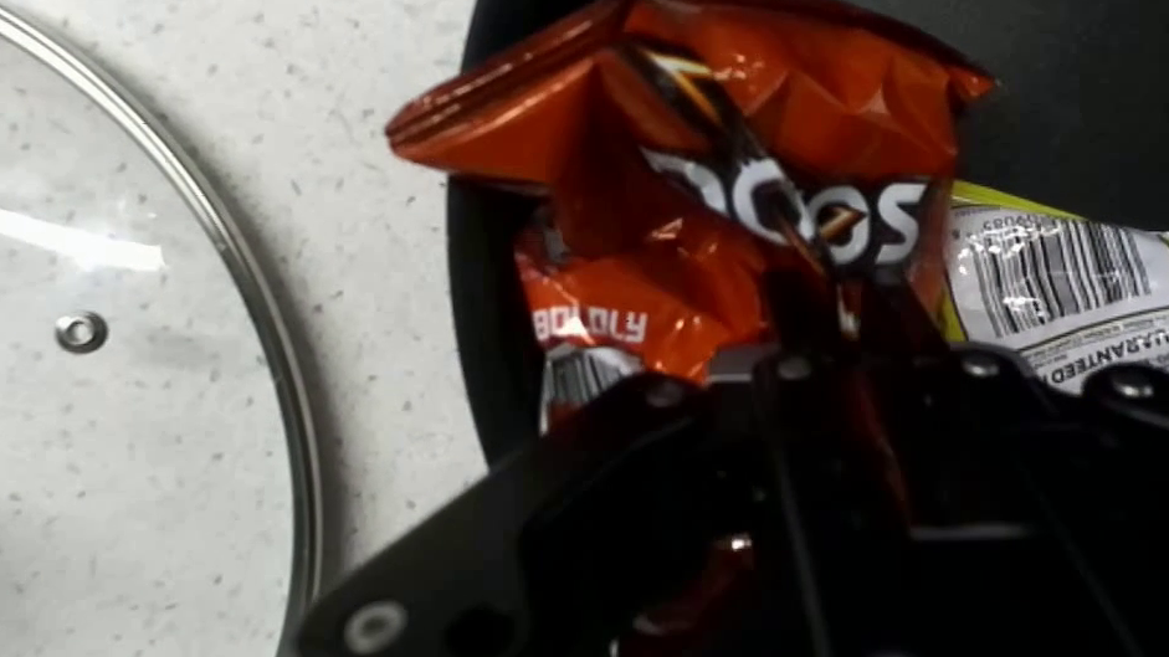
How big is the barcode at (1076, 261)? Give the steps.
Actual span ≈ 3.1 cm
Endpoints: (980, 290), (1135, 244)
Apparent span = sqrt((1135 - 980)^2 + (290 - 244)^2) = 162 px
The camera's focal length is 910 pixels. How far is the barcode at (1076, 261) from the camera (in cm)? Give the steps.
Distance from the camera = focal length * actual span / apparent span = 910 * 3.1 / 162 = 17.4 cm
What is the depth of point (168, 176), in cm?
21.7
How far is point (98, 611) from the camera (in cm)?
23.8
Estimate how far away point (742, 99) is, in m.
0.157
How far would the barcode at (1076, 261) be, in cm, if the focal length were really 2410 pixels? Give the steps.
Distance from the camera = focal length * actual span / apparent span = 2410 * 3.1 / 162 = 46.1 cm
